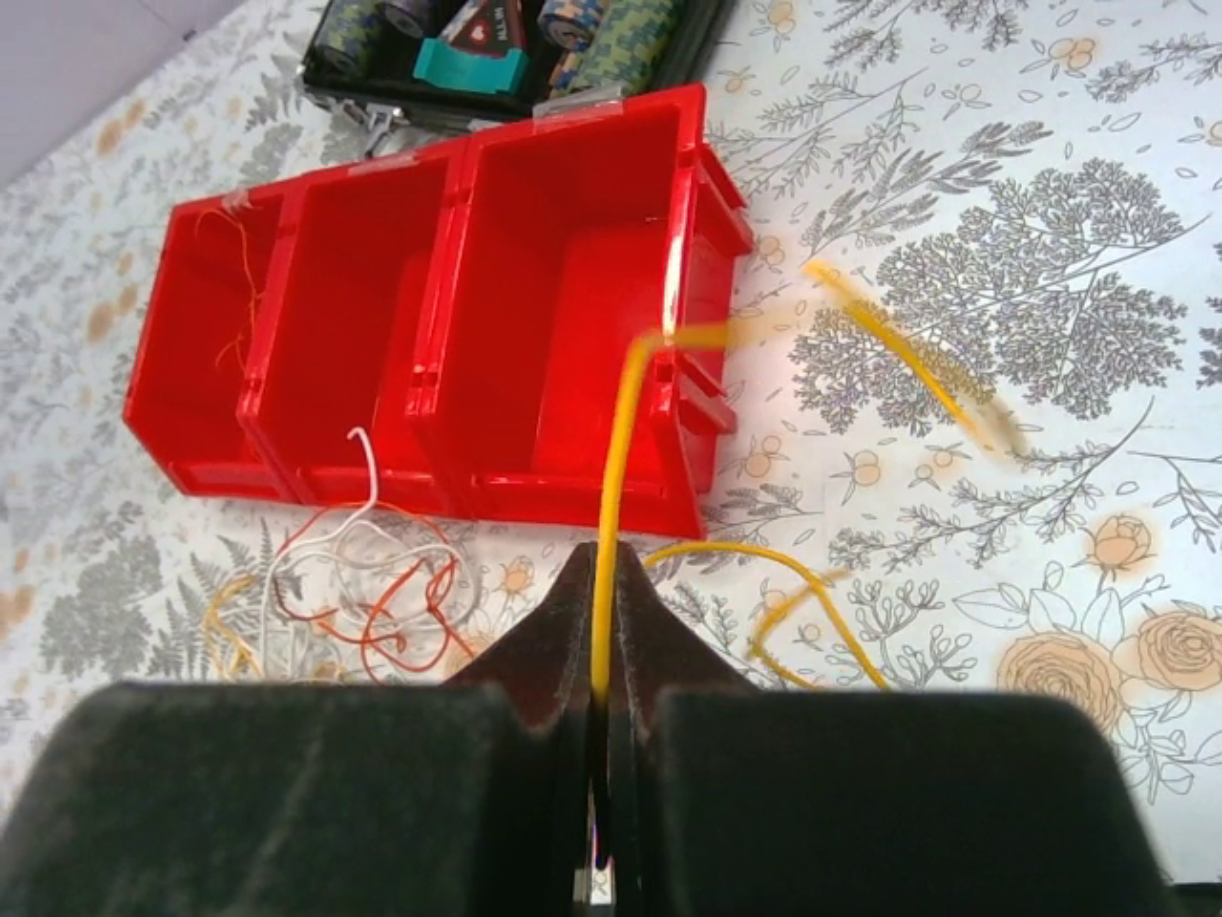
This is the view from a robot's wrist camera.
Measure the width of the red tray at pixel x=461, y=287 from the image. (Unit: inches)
7.1 in
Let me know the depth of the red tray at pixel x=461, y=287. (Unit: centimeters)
33.9 cm
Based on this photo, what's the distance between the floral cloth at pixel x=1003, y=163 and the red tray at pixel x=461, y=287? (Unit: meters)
0.239 m
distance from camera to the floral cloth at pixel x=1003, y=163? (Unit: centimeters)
31.3 cm
